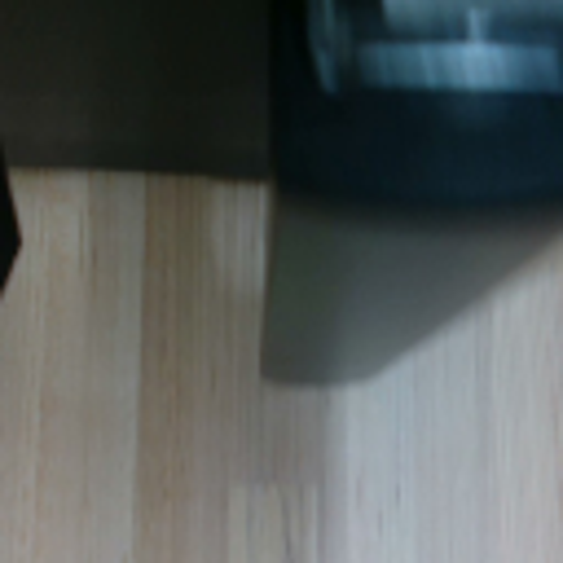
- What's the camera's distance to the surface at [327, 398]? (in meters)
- about 0.190m
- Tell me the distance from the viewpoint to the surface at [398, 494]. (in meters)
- about 0.188m
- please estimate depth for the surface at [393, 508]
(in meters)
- about 0.187m
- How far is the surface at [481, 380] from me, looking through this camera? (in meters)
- about 0.193m
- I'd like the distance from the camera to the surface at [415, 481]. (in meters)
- about 0.188m
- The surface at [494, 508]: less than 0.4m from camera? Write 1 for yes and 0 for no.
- 1
